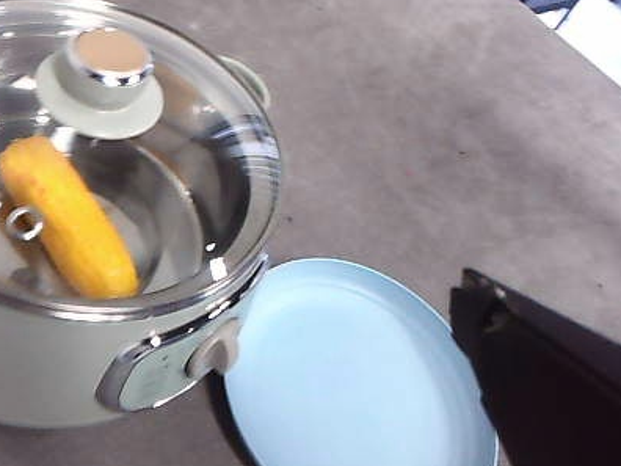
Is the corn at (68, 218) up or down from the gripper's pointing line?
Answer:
Go down.
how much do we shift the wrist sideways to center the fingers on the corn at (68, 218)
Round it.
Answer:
Looks like 3 inches to the left.
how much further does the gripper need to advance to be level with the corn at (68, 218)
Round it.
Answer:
Close to 11 inches.
